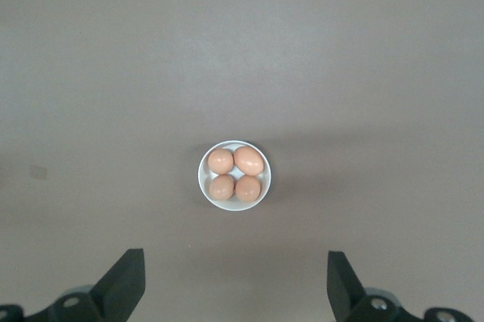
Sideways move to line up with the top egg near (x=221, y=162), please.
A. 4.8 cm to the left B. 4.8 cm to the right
A
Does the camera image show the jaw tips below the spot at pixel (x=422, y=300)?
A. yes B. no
B
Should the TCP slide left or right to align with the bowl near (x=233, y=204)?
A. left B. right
A
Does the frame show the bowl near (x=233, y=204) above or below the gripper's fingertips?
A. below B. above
B
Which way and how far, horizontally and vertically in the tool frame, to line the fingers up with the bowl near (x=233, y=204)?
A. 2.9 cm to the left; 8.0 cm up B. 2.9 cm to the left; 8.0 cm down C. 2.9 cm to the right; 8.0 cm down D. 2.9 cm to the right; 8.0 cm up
B
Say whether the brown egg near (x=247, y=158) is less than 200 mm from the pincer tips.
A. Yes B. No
B
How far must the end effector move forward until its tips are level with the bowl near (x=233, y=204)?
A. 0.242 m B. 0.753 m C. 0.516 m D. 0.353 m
D
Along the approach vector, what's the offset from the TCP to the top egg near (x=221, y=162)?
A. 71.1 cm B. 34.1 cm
B
